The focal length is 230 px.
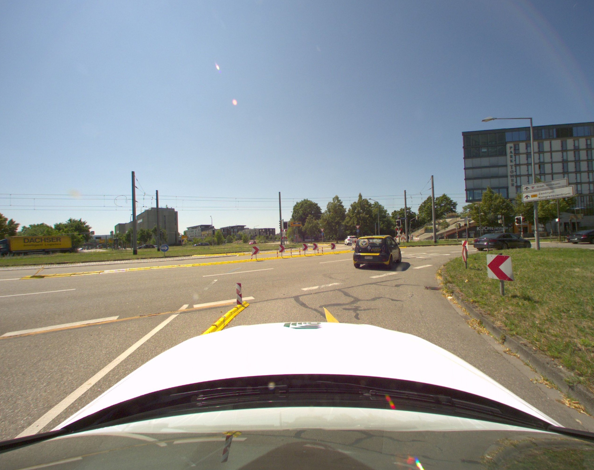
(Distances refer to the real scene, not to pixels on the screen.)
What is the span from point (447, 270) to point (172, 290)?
918 centimetres

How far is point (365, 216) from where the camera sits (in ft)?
179

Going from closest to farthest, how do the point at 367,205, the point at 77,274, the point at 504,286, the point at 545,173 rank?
the point at 504,286, the point at 77,274, the point at 367,205, the point at 545,173

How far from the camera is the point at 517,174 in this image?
59987 mm

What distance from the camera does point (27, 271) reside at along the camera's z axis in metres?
13.7

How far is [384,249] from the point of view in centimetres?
920

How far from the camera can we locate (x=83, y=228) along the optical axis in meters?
79.6

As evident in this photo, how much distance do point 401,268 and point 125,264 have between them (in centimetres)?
1661

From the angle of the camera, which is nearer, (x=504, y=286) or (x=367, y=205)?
(x=504, y=286)

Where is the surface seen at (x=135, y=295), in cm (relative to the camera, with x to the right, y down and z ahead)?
(-457, 168, 646)

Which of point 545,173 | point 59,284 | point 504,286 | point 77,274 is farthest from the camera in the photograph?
point 545,173

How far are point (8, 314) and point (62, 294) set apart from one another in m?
1.93

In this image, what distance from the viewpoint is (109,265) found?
14816 mm

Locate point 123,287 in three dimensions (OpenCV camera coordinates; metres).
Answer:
(-5.77, 1.73, 7.60)

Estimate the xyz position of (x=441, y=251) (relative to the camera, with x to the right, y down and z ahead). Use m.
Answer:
(11.84, 1.33, 18.60)

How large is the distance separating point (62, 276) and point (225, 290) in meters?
9.25

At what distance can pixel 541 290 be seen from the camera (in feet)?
16.3

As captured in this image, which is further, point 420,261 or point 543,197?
point 543,197

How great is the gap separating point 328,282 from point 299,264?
4.71 meters

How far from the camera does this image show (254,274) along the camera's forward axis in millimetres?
9482

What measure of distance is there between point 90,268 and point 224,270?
9.26 meters

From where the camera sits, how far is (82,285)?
8308 mm

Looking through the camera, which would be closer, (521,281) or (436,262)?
(521,281)
